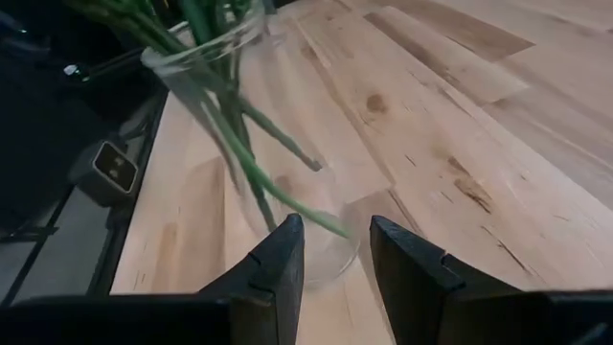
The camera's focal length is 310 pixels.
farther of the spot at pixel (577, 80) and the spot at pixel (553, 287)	The spot at pixel (577, 80).
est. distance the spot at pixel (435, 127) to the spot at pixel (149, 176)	28.4 cm.
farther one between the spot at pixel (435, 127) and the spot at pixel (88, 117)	The spot at pixel (88, 117).
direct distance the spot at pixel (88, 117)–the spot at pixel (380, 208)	259.9 cm.
